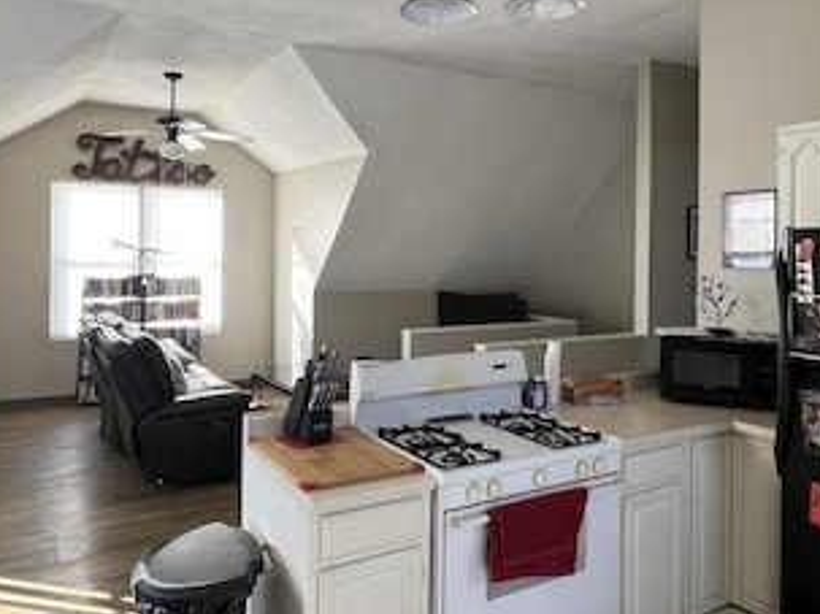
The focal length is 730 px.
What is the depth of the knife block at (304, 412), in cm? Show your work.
Endpoints: (305, 377), (305, 447)
Actual size ≈ 22.6 cm
Apparent size = 447 - 377 = 70 px
Depth = focal length * actual size / apparent size = 730 * 22.6 / 70 = 235.7 cm
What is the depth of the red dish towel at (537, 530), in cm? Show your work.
Endpoints: (485, 533), (582, 533)
Actual size ≈ 29.1 cm
Apparent size = 582 - 485 = 97 px
Depth = focal length * actual size / apparent size = 730 * 29.1 / 97 = 219.0 cm
